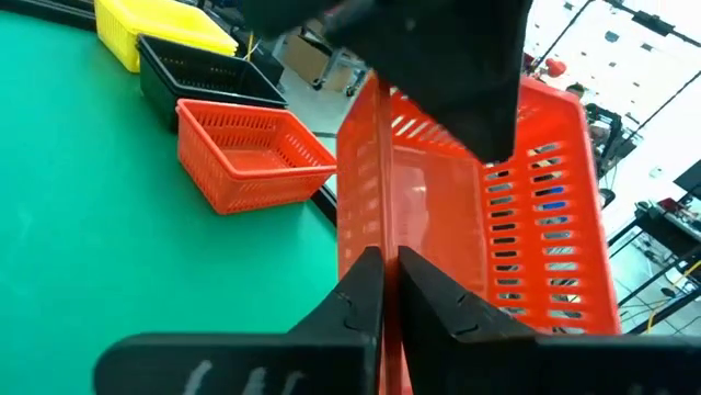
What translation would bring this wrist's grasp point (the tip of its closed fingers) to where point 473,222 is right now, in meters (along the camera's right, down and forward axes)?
(0.056, -0.006, 0.086)

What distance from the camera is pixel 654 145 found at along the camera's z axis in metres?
2.56

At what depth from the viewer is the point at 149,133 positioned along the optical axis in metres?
0.37

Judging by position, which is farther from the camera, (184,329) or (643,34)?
(643,34)

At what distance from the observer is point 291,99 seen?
2.97m

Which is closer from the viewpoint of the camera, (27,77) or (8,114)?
(8,114)

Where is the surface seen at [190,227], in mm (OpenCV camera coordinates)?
(-141, 24, 306)

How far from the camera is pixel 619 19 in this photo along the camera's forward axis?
2.75 m

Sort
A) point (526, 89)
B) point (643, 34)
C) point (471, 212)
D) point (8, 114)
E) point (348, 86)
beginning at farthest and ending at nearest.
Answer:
1. point (348, 86)
2. point (643, 34)
3. point (8, 114)
4. point (471, 212)
5. point (526, 89)

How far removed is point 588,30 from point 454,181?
3.57 meters

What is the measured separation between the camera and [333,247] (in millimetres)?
395

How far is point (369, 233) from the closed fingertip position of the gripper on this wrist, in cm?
1.2

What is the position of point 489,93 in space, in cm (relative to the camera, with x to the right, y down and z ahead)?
(3.9, -3.0, 10.1)

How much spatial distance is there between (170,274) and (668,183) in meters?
3.25

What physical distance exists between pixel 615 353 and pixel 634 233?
3.00 meters

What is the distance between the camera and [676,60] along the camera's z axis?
8.331 feet

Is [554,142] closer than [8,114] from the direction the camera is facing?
Yes

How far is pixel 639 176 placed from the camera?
8.488 feet

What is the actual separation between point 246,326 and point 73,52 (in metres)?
0.39

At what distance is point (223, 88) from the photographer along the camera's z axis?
49.3 centimetres

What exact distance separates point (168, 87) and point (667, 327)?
10.732ft

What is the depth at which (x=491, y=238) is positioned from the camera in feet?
0.64

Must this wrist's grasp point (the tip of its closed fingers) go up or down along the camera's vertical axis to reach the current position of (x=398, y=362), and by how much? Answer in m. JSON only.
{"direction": "down", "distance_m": 0.023}

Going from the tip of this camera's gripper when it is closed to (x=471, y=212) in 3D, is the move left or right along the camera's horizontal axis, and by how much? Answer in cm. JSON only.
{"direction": "right", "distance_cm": 5.5}

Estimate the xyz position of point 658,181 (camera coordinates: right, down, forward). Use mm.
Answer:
(2196, -128, 2515)

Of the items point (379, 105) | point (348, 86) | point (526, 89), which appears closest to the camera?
point (379, 105)

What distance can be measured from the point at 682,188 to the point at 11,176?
2.83 m
